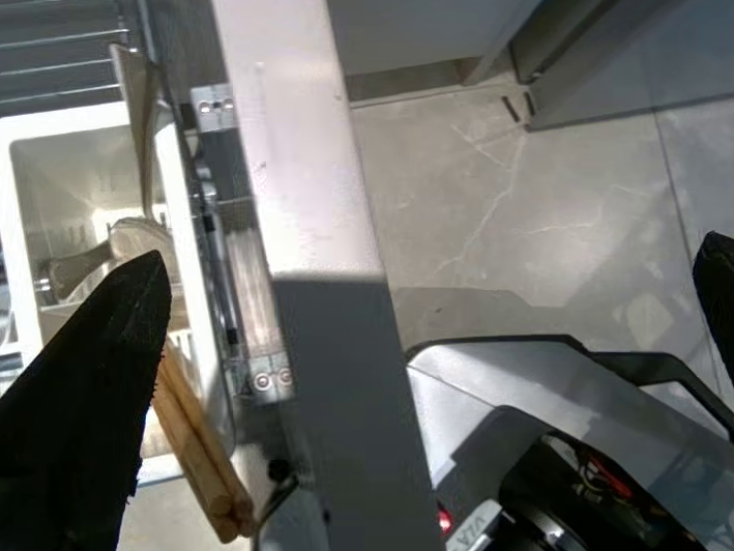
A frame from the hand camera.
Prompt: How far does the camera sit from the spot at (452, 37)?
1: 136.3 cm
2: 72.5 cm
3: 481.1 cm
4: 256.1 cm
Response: 2

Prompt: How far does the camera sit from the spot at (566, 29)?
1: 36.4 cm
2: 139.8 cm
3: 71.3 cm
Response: 3

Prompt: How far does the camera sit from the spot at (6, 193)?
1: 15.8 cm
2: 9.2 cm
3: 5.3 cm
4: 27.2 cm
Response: 4

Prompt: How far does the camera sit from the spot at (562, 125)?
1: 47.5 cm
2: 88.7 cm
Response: 2

